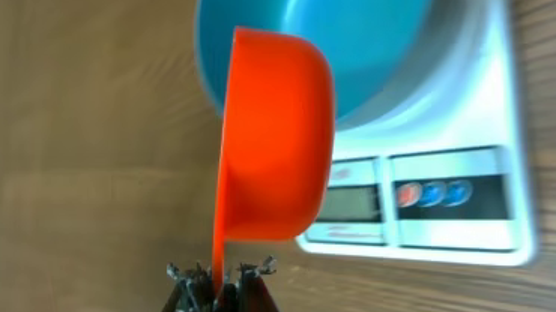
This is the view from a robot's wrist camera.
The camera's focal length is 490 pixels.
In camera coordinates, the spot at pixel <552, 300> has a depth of 10 inches.
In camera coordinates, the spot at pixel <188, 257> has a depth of 18 inches.
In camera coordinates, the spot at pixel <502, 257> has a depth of 11 inches.
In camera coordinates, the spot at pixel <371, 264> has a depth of 13 inches.
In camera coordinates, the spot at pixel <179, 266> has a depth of 18 inches.
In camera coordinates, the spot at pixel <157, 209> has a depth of 20 inches.
